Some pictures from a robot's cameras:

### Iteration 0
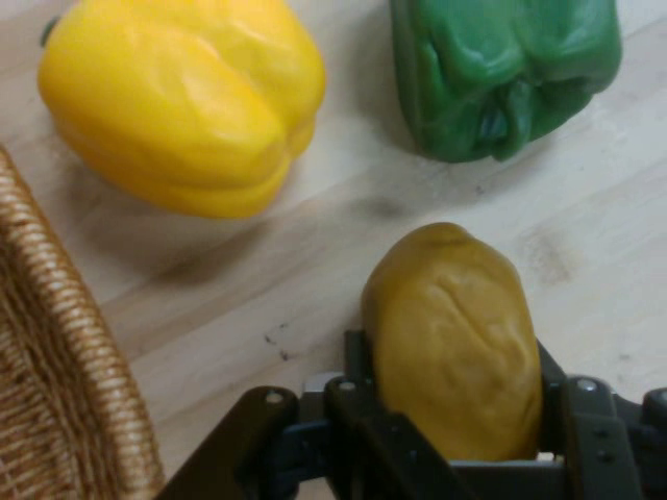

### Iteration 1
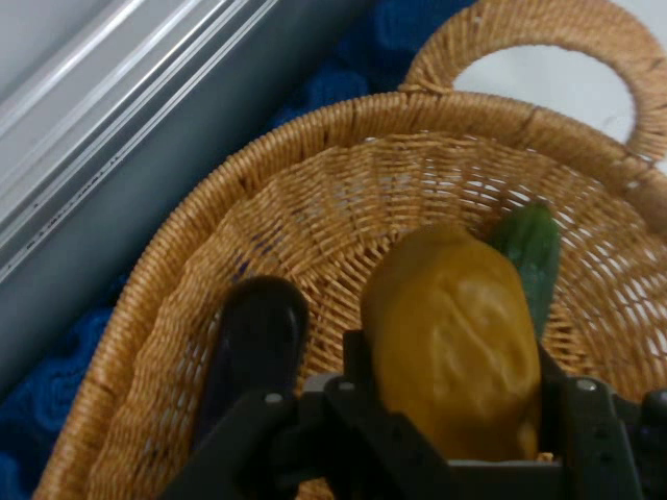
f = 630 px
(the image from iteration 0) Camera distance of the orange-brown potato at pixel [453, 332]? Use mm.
About 153 mm from the camera.
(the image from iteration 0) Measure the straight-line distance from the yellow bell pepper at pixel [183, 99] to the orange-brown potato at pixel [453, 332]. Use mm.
It's about 93 mm.
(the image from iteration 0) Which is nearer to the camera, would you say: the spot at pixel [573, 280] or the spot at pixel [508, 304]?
Looks like the spot at pixel [508, 304].
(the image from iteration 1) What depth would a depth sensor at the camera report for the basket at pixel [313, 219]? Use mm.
Its depth is about 281 mm.
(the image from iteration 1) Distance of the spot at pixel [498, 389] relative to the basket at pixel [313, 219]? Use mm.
153 mm or so.
